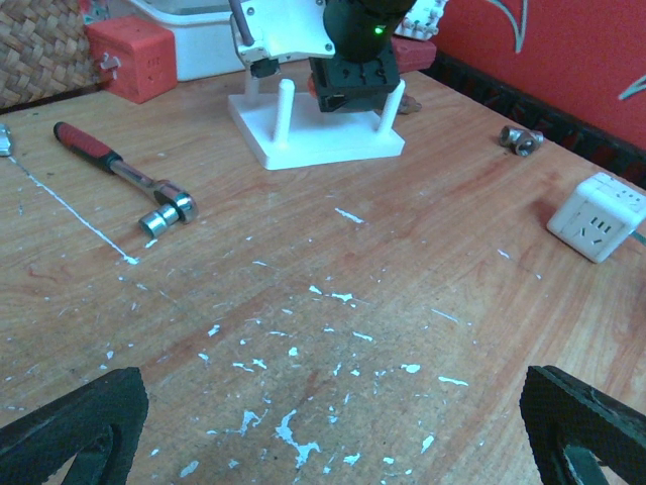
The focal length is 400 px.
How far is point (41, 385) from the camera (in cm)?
19.5
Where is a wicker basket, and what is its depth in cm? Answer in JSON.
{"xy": [45, 61], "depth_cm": 33.4}
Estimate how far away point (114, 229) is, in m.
0.276
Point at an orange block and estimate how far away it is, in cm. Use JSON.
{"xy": [133, 50], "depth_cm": 35.9}
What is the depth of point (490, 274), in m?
0.323
